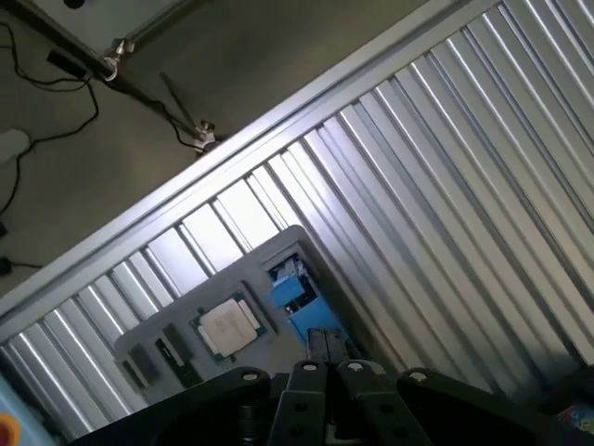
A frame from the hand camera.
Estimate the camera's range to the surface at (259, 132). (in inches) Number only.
13.2

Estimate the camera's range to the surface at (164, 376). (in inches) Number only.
13.1

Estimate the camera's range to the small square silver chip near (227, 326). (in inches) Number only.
12.5

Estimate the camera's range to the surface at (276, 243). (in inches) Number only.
13.0

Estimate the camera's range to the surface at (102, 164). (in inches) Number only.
45.7

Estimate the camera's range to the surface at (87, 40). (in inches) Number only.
39.2

